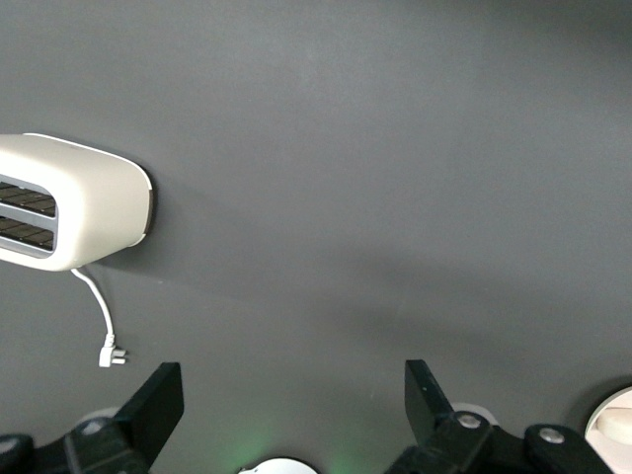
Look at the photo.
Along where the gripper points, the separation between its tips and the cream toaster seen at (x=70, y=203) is 27 centimeters.
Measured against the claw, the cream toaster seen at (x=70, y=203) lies left.
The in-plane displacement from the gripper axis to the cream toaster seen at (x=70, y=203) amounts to 27 centimeters to the left and 8 centimeters up.
